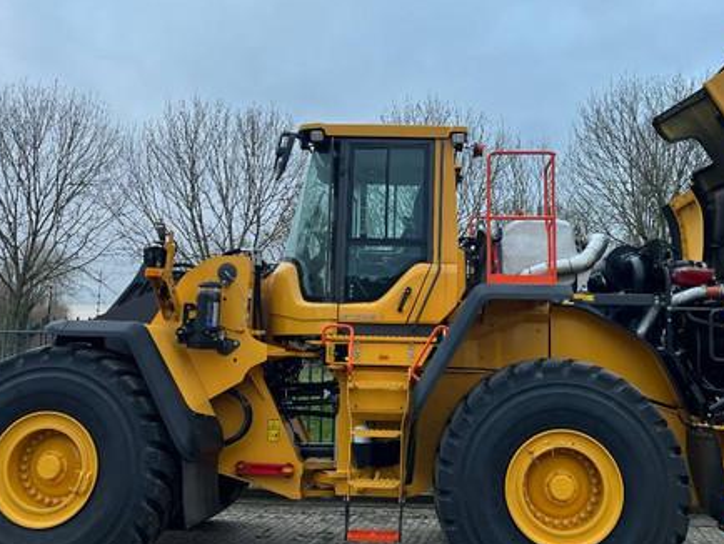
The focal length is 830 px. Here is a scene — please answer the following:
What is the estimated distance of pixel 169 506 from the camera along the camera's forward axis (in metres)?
5.78

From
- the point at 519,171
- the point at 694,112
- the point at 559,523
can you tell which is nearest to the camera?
the point at 559,523

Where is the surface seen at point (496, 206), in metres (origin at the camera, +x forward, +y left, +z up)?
(16.04, -2.64, 1.29)

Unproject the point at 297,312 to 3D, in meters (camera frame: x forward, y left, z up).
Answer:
(6.24, 0.48, -0.30)

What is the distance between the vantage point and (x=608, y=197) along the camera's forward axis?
20049mm

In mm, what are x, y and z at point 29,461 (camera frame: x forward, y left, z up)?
(5796, 2259, -1283)

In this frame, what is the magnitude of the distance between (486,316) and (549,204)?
0.93 meters

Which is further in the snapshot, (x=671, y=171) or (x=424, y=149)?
(x=671, y=171)

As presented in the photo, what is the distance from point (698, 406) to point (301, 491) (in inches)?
117

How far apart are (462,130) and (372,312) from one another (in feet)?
4.95

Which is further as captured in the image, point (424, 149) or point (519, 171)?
point (519, 171)

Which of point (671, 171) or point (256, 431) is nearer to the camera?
point (256, 431)

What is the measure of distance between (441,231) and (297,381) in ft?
5.91

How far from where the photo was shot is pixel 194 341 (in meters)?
5.91

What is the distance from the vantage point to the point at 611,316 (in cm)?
613

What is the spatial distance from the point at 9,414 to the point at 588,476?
388cm

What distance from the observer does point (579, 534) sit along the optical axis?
526 cm

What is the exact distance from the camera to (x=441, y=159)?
6.10 meters

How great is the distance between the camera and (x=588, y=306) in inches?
233

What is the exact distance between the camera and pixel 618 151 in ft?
66.1

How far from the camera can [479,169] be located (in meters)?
16.6

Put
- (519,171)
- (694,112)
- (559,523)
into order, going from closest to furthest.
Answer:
1. (559,523)
2. (694,112)
3. (519,171)

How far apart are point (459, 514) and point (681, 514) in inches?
54.1
